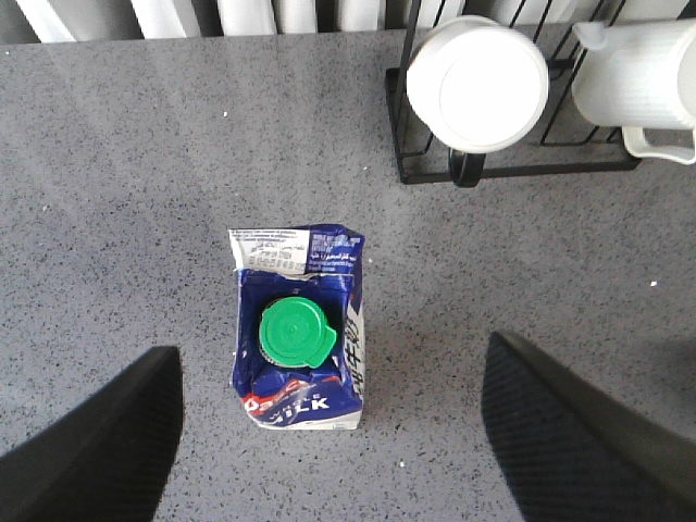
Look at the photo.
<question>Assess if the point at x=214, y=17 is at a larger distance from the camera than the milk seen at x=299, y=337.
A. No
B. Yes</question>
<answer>B. Yes</answer>
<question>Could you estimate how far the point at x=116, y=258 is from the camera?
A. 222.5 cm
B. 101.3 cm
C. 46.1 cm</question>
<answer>C. 46.1 cm</answer>
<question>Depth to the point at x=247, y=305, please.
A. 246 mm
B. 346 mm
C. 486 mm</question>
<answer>A. 246 mm</answer>
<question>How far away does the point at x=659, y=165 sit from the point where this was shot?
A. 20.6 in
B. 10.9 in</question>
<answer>A. 20.6 in</answer>
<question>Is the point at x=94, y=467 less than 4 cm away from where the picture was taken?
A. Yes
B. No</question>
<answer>B. No</answer>
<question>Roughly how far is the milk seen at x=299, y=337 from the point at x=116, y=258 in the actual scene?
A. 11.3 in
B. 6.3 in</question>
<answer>A. 11.3 in</answer>
